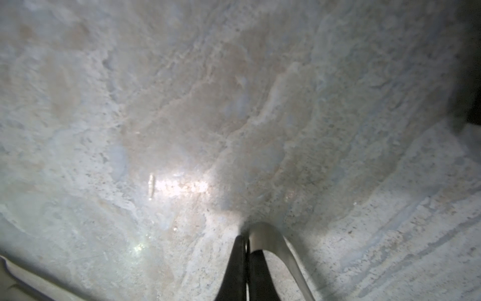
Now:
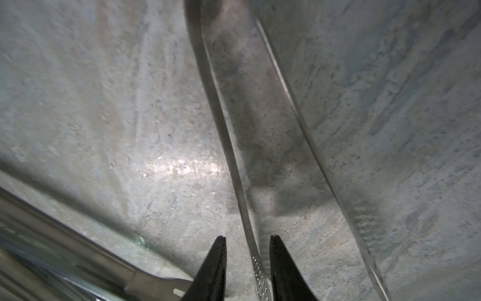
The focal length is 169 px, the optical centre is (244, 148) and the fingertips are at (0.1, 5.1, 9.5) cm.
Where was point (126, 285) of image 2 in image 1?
out of view
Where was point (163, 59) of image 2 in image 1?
[211, 249]
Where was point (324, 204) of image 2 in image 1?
out of view
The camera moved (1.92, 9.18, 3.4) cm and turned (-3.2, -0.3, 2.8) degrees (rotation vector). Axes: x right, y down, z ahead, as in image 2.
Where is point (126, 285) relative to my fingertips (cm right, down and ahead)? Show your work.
In image 1: out of view, so can't triangulate
Estimated depth ~ 11.0 cm
Right of the camera ~ -7.7 cm
Down from the camera ~ 8.3 cm
From the fingertips = (right, down, depth) - fingertips = (-7.7, 8.3, 11.0) - (0.1, 5.1, 9.5) = (-7.8, 3.2, 1.5) cm
Between the fingers? no
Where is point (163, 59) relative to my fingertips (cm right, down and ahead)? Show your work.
In image 1: (211, 249)
Lens distortion: small, but non-square pixels can throw off triangulation
Estimated depth ~ 7.6 cm
Right of the camera ~ -3.7 cm
Down from the camera ~ -3.7 cm
From the fingertips = (right, down, depth) - fingertips = (-3.7, -3.7, 7.6) - (0.1, 5.1, 9.5) = (-3.8, -8.8, -1.9) cm
Between the fingers? no
